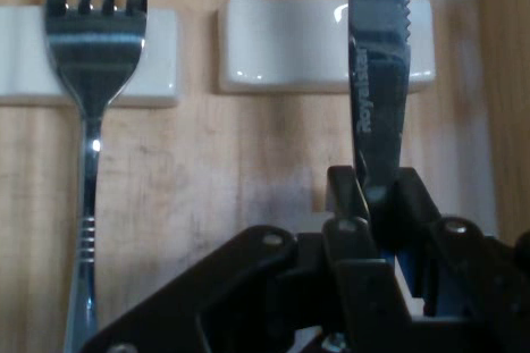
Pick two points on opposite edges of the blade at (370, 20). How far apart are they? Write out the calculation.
True size ≈ 1.5 cm
Edge pixels: (348, 20), (410, 20)
Size in pixels = 410 - 348 = 62 px
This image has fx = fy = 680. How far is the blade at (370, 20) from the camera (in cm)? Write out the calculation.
Distance from the camera = focal length * true size / size in pixels = 680 * 1.5 / 62 = 16.5 cm
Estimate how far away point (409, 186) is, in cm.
16.5
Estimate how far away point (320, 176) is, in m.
0.238
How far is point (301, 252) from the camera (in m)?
0.140
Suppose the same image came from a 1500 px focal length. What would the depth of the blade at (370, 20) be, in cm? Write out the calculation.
Distance from the camera = focal length * true size / size in pixels = 1500 * 1.5 / 62 = 36.3 cm
